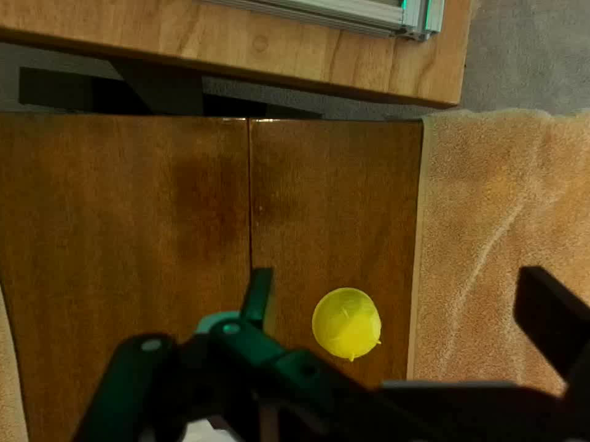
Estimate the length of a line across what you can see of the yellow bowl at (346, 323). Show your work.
Physical size ~ 5.9 cm
Opposite edges: (330, 292), (362, 355)
Apparent size = sqrt((362 - 330)**2 + (355 - 292)**2) = 71 px
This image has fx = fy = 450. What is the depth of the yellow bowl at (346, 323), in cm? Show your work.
Distance from the camera = focal length * physical size / apparent size = 450 * 5.9 / 71 = 37.4 cm
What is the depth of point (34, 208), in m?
0.343
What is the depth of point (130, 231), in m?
0.359
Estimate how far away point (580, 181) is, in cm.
41.7
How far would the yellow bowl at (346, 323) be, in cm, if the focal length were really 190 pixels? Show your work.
Distance from the camera = focal length * physical size / apparent size = 190 * 5.9 / 71 = 15.8 cm
